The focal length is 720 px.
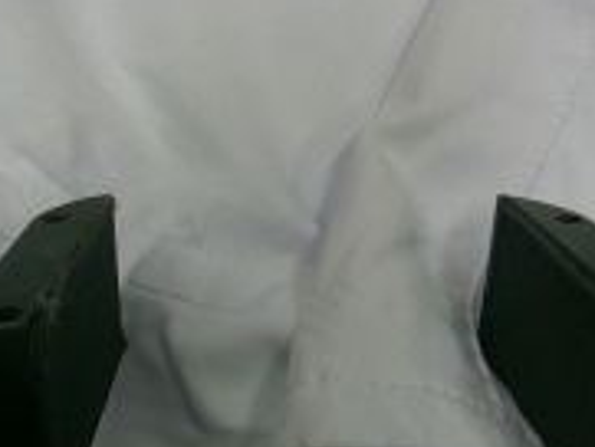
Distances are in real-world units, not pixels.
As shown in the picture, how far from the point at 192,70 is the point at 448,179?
0.053m

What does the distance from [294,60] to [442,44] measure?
28 millimetres

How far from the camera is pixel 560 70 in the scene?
13.8cm

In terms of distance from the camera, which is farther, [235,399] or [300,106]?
[300,106]

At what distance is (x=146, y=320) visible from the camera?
123mm

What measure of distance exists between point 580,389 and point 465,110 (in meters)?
0.064

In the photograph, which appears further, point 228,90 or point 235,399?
point 228,90

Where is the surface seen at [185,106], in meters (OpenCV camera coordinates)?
(-0.022, -0.023, 0.138)

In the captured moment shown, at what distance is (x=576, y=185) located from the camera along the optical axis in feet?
0.435

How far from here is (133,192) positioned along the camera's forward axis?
134 mm

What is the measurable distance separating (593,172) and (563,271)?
5.3 centimetres

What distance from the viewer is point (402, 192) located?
5.02 inches

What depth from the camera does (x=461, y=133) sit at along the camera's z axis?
0.133 metres

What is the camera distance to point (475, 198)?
12.8 centimetres

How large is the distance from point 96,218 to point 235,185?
43 mm

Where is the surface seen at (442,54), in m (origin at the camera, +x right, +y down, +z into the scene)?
(0.027, -0.032, 0.139)

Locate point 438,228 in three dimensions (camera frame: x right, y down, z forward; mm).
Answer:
(24, 1, 124)

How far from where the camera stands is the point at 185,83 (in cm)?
13.9

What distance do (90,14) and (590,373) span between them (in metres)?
0.112

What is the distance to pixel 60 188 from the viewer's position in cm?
13.3
